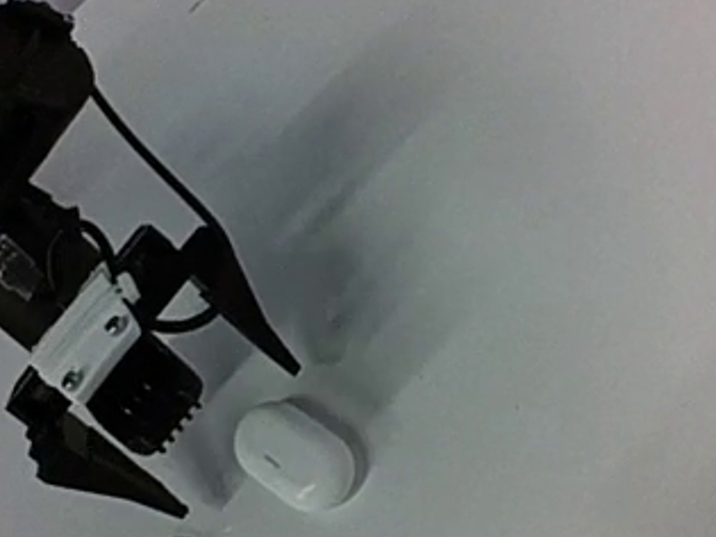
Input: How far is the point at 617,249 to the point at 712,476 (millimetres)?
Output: My estimate is 122 mm.
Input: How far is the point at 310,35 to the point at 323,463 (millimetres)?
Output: My estimate is 314 mm.
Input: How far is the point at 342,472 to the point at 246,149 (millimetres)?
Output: My estimate is 236 mm.
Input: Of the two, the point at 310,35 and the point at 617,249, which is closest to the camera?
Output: The point at 617,249 is nearer.
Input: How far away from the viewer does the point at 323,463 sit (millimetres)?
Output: Its depth is about 355 mm.
